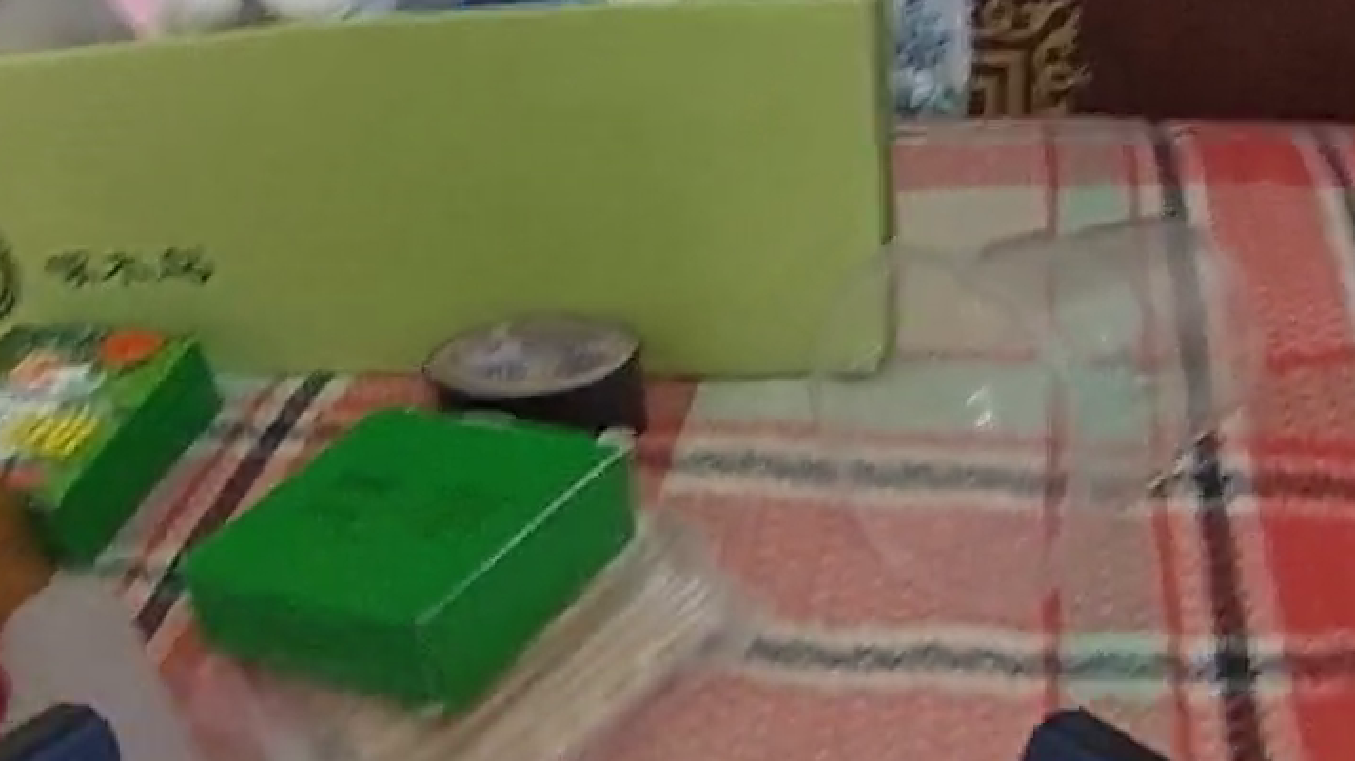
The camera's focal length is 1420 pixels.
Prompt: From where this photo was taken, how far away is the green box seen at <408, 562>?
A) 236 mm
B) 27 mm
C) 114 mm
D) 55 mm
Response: A

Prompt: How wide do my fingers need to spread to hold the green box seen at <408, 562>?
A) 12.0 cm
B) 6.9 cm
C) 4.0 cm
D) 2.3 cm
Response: B

